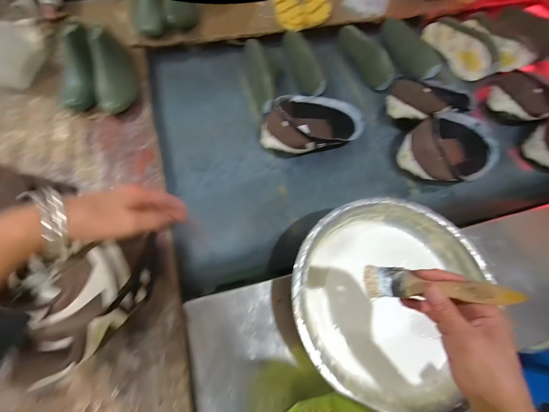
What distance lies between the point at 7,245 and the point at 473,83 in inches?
48.35

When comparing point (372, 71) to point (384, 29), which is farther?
point (384, 29)

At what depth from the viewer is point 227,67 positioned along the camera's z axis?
746 millimetres

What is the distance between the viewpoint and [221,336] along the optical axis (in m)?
0.433

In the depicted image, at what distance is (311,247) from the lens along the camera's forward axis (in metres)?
0.411

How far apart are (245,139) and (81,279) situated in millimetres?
462

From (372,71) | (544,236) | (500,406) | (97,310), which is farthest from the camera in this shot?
(544,236)

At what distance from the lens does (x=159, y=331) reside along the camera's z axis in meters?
0.409

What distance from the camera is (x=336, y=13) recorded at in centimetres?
81.4

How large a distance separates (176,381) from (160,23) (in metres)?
0.876

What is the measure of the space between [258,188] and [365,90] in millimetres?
473

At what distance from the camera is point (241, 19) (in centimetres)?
75.7

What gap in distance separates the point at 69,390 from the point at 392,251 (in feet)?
1.993

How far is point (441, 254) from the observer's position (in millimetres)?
441

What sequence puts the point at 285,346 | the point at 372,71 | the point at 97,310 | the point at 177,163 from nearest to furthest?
1. the point at 97,310
2. the point at 285,346
3. the point at 177,163
4. the point at 372,71

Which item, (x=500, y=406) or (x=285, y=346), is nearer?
(x=500, y=406)

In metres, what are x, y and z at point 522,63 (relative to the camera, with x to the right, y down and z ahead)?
(0.793, -0.455, 0.753)

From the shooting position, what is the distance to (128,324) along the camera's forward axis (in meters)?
0.414

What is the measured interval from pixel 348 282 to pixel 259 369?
22.5cm

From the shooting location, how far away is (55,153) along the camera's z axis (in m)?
0.543

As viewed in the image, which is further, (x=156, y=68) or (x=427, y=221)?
(x=156, y=68)

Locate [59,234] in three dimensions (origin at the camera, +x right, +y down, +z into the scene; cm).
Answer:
(-18.7, 2.4, 20.5)

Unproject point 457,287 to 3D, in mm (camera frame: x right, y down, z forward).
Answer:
(191, 85, 246)
